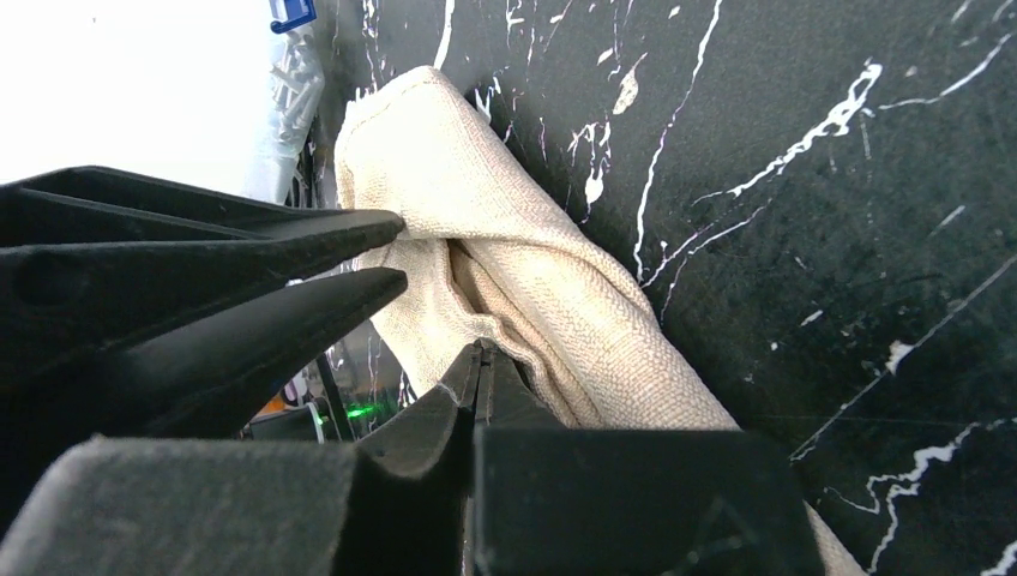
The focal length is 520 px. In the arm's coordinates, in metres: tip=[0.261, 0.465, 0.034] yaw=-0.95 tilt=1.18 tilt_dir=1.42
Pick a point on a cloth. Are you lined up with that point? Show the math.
Cloth: at (517, 285)
Where the gripper would land, going straight down: (482, 354)
Error right in the image ≈ 0.023 m
Error up in the image ≈ 0.023 m
Image right, in the arm's axes = (cos(yaw), sin(yaw)) = (cos(-0.95), sin(-0.95)) = (0.582, -0.813)
Image up, in the arm's axes = (-sin(yaw), cos(yaw)) = (0.813, 0.582)
Move = error right × image right + error up × image up = 0.023 × (0.582, -0.813) + 0.023 × (0.813, 0.582) = (0.032, -0.005) m
New position = tip + move = (0.261, 0.465) + (0.032, -0.005) = (0.293, 0.460) m
Length of the move = √(0.032² + (-0.005)²) = 0.032 m
Lined up (within 0.02 m)? 0.032 ≥ 0.02, so no
